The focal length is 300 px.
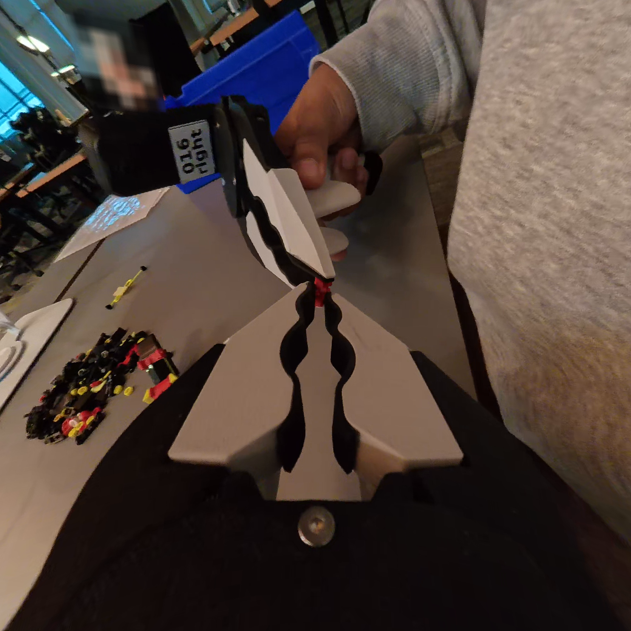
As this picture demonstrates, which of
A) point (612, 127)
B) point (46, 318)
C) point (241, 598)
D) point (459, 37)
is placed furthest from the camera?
point (46, 318)

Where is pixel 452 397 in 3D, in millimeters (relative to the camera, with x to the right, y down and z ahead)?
(36, 21, 78)

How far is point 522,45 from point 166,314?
343 mm

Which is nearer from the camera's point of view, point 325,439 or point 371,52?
point 325,439

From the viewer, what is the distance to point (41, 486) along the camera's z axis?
263 millimetres

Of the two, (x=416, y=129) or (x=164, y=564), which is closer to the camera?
(x=164, y=564)

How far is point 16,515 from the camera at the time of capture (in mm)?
255

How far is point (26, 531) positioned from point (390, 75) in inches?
17.29

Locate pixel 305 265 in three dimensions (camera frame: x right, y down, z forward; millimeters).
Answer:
(-5, -25, 153)

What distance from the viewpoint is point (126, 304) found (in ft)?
1.289

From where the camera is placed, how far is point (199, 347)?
0.277m

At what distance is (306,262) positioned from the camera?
5.96 inches

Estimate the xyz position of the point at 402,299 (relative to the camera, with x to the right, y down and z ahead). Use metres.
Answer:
(0.061, -0.011, 0.208)

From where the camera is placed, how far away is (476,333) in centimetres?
17.7

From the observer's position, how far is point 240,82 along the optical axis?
39.7 cm

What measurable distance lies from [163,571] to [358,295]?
198 mm

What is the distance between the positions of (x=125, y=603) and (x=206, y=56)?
4948 mm

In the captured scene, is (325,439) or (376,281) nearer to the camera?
(325,439)

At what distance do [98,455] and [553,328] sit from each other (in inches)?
12.72

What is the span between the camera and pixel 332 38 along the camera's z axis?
205.8 cm

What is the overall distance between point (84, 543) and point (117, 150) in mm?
215

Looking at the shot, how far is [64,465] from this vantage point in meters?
0.265

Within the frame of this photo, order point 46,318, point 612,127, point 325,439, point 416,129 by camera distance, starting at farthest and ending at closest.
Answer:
1. point 46,318
2. point 416,129
3. point 325,439
4. point 612,127
